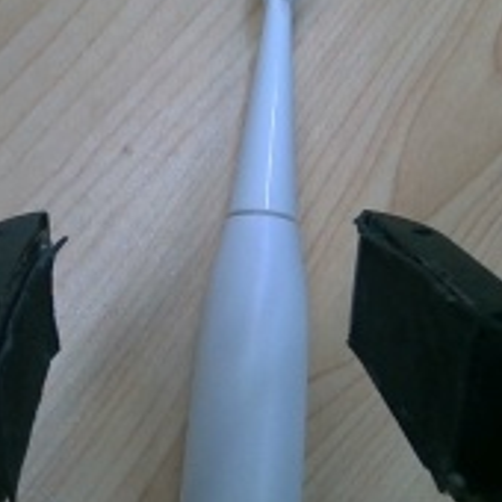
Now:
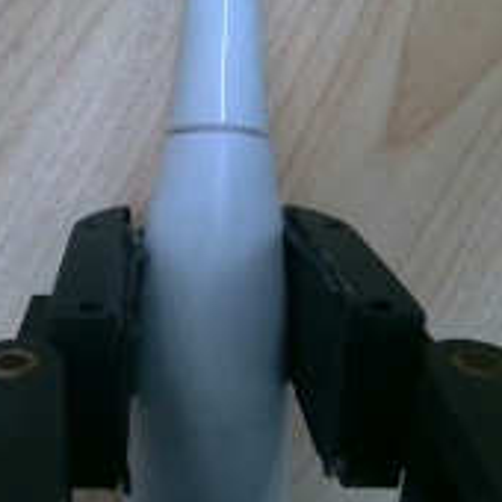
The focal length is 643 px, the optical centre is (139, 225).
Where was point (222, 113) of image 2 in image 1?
[267, 202]
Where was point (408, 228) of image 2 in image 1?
hidden
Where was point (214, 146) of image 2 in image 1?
[260, 226]
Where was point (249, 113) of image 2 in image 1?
[286, 204]
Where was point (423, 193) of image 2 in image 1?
hidden
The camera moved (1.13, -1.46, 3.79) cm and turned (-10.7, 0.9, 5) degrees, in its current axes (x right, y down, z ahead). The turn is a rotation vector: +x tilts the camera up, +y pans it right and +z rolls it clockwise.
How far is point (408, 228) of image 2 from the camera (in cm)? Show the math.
Same point in image 1: hidden, so can't triangulate
Depth ≈ 11.3 cm
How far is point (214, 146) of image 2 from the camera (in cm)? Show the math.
Same point in image 1: (260, 226)
Lens distortion: small
Corrected for the turn = (260, 226) rotated by (10.7, -0.9, -5) degrees = (246, 94)
Parallax in y = 94 − 146 = -52 px
Pixels from centre = 94 − 225 = -131 px
Depth = (focal length × move down − pixels from centre × move ahead) / parallax = (643 × (-1.46) − (-131) × 3.79) / (-52) = (-938.78 − (-496.49)) / (-52) = -442.29 / (-52) = 8.5 cm
